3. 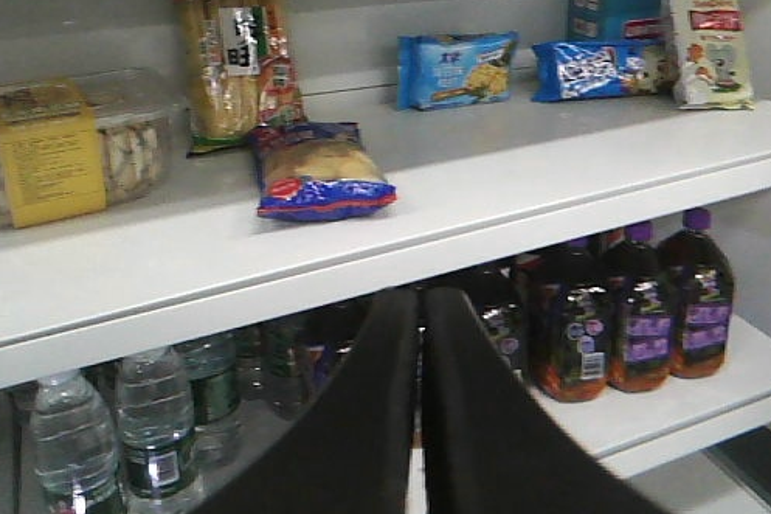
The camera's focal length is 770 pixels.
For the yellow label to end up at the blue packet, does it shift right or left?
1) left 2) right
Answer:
2
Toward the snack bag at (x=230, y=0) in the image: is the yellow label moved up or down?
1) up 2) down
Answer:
1
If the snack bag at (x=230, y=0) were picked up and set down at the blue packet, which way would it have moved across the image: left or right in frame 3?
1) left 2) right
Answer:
2
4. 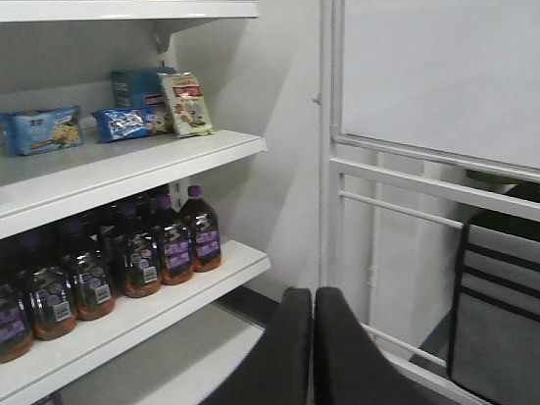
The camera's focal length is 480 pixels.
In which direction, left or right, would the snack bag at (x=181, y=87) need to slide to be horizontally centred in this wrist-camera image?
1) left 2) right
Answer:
2
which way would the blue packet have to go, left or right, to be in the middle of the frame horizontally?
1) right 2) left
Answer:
1
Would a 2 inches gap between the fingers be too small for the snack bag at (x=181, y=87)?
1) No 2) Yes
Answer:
2
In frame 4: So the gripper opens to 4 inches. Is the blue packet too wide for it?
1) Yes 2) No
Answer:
2
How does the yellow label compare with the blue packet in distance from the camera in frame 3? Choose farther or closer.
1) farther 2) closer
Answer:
2
